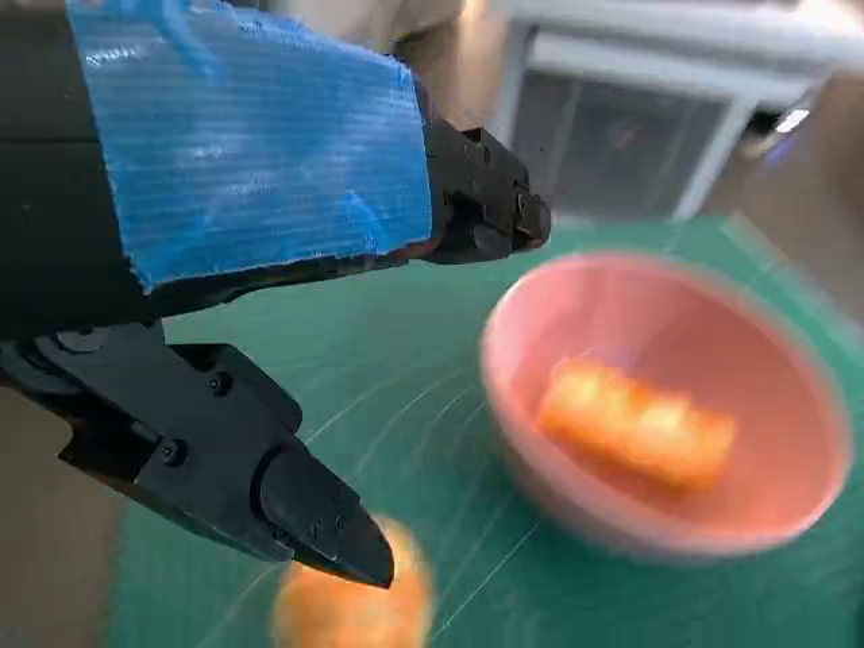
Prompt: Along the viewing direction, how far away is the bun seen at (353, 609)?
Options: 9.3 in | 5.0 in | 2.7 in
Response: 9.3 in

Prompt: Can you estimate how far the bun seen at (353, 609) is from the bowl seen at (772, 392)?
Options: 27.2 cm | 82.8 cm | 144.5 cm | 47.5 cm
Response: 27.2 cm

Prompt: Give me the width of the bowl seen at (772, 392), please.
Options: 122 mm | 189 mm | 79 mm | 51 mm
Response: 189 mm

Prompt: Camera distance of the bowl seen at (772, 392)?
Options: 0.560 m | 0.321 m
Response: 0.321 m

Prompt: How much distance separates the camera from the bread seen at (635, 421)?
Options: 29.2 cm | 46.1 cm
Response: 29.2 cm

